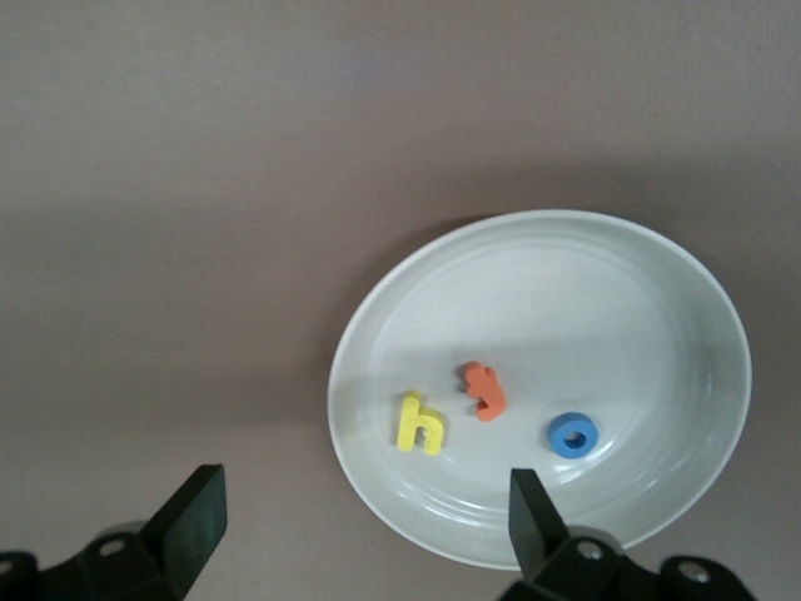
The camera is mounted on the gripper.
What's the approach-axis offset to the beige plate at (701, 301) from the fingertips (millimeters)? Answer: around 57 millimeters
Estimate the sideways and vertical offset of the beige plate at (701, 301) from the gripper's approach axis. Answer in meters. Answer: right by 0.145 meters; up by 0.054 meters
